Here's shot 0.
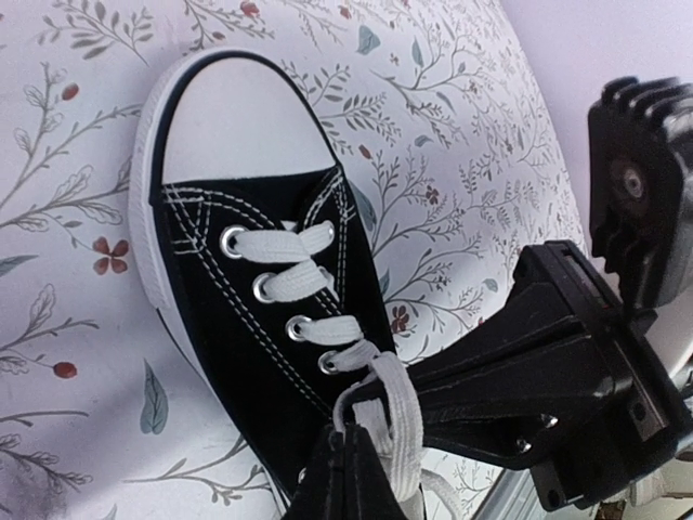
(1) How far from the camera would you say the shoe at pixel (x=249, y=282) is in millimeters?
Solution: 105 millimetres
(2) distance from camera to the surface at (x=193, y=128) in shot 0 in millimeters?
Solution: 98 millimetres
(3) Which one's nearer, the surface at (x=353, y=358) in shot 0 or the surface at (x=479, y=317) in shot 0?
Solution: the surface at (x=353, y=358) in shot 0
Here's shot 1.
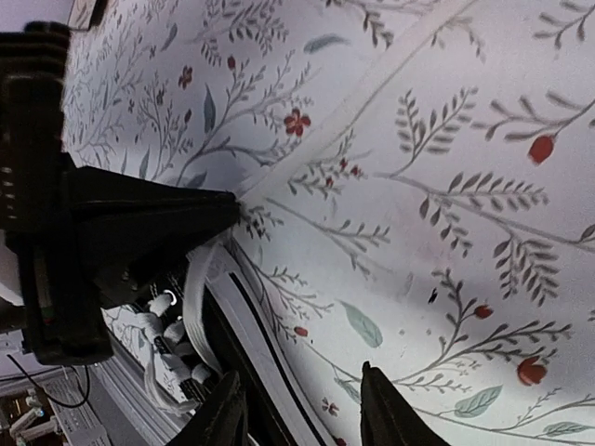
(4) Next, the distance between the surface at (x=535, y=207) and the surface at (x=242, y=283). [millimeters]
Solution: 138 millimetres
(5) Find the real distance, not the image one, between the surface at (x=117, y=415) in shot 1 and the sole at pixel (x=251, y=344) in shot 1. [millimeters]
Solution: 493 millimetres
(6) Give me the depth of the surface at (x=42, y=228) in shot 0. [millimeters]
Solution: 94 millimetres
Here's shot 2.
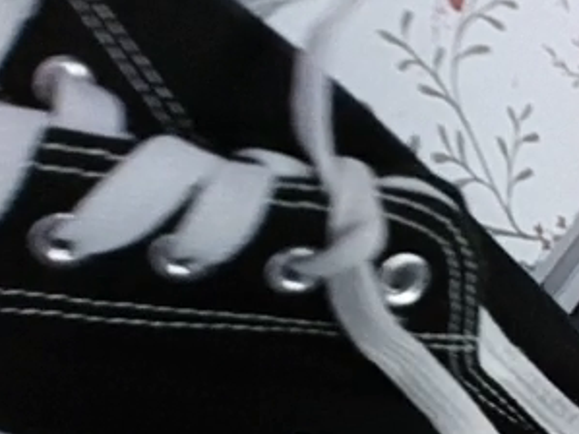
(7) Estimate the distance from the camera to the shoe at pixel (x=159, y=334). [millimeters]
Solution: 91 millimetres
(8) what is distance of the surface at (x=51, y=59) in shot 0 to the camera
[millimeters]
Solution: 96 millimetres
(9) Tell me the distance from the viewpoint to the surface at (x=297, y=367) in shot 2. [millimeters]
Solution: 100 millimetres
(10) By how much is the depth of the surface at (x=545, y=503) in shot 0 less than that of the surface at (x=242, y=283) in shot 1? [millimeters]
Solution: 53 millimetres
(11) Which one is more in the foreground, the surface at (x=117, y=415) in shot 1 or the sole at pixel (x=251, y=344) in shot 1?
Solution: the sole at pixel (x=251, y=344) in shot 1
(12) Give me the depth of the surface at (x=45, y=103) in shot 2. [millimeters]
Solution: 86 millimetres
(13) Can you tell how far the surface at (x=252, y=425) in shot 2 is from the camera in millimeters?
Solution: 99 millimetres
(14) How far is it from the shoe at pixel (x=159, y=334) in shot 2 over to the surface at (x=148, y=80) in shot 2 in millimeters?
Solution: 39 millimetres
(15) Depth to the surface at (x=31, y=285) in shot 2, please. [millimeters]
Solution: 83 millimetres
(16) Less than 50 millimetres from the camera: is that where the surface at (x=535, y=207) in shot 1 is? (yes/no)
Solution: no
